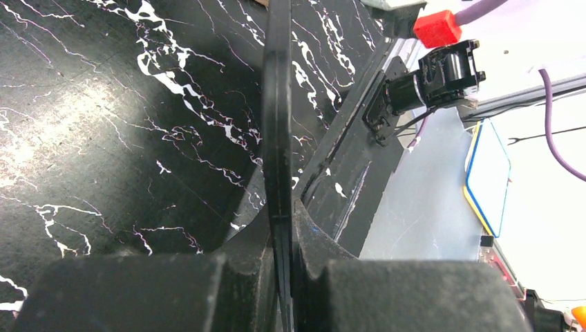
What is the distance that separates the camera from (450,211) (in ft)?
2.143

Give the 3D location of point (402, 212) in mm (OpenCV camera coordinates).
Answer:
(202, 77, 523)

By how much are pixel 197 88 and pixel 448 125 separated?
0.623 metres

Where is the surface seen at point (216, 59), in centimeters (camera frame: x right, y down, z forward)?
(-7.7, -12.0, 32.5)

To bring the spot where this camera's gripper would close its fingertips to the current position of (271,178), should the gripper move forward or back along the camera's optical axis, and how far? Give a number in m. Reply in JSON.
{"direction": "back", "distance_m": 0.080}

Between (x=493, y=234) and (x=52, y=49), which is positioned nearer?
(x=52, y=49)

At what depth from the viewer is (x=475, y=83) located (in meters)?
0.412

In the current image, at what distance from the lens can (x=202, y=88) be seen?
31.0cm

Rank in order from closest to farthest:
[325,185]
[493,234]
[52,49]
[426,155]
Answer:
[52,49] < [325,185] < [426,155] < [493,234]

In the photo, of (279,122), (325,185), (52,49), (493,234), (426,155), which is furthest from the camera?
(493,234)

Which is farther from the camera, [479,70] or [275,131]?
[479,70]

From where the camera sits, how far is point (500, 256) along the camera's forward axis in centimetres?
76.1

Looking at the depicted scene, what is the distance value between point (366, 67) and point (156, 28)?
1.160 ft

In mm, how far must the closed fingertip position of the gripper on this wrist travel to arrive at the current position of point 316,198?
253

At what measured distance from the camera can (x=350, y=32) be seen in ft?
1.643

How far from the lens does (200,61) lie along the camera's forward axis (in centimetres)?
31.3

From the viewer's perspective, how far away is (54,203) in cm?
21.8

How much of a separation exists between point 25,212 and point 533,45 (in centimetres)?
57.1

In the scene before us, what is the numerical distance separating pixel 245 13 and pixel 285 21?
33.4cm

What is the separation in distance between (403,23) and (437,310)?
0.171 meters

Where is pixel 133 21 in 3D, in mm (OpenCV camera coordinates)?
(-143, -136, 274)

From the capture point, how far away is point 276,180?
0.070m

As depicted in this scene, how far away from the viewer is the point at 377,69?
53.7 cm

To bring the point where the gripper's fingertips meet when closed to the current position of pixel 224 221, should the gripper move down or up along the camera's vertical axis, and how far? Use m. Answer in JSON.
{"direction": "down", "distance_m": 0.036}

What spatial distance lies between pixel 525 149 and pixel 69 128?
3.343 metres

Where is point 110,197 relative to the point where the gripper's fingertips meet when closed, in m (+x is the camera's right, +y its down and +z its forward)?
(-0.143, 0.006, 0.093)

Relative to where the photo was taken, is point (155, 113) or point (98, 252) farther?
point (155, 113)
